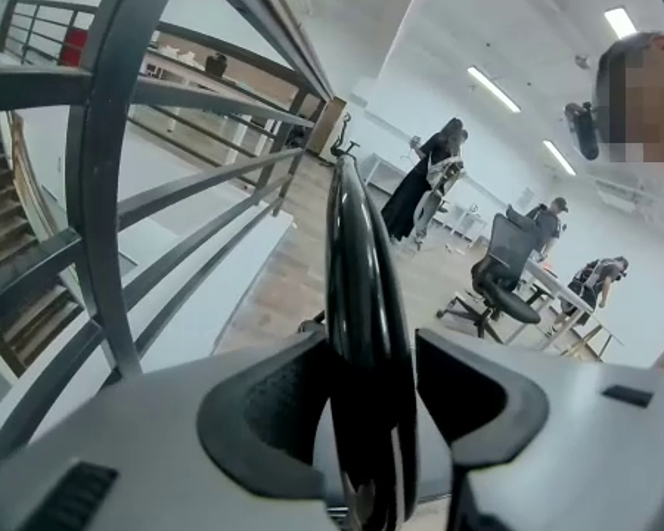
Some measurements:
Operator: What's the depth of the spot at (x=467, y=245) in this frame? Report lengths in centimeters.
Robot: 477.6 centimeters.
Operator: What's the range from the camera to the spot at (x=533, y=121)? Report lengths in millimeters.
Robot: 3011 millimeters.
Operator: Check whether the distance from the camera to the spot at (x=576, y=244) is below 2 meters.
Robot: No.
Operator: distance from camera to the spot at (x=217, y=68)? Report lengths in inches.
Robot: 116.5 inches.
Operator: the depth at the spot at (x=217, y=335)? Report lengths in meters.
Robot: 0.819 meters.
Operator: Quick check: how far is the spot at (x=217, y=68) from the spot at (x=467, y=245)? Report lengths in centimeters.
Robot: 650.3 centimeters.
